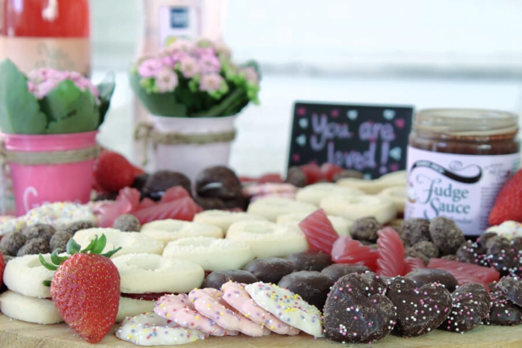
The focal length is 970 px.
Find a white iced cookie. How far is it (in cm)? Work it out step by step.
Location: (156, 274)
Edges: (118, 271), (203, 278)
Apparent size = √((203 − 118)² + (278 − 271)²) = 85 px
Real size ≈ 4.4 cm
Distance from the camera = focal length × real size ÷ apparent size = 970 × 4.4 ÷ 85 = 50.2 cm
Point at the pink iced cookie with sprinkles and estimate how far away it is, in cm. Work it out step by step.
Location: (187, 315)
Edges: (157, 300), (236, 334)
Apparent size = √((236 − 157)² + (334 − 300)²) = 86 px
Real size ≈ 4.2 cm
Distance from the camera = focal length × real size ÷ apparent size = 970 × 4.2 ÷ 86 = 47.4 cm
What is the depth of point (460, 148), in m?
0.608
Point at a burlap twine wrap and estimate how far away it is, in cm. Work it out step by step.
Location: (176, 137)
Edges: (134, 137), (235, 137)
Apparent size = 235 − 134 = 101 px
Real size ≈ 7.8 cm
Distance from the camera = focal length × real size ÷ apparent size = 970 × 7.8 ÷ 101 = 74.9 cm
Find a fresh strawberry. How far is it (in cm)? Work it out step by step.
Location: (86, 289)
Edges: (72, 239), (95, 342)
Apparent size = √((95 − 72)² + (342 − 239)²) = 106 px
Real size ≈ 5.1 cm
Distance from the camera = focal length × real size ÷ apparent size = 970 × 5.1 ÷ 106 = 46.7 cm
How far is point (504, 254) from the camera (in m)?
0.551
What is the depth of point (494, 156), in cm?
60.8
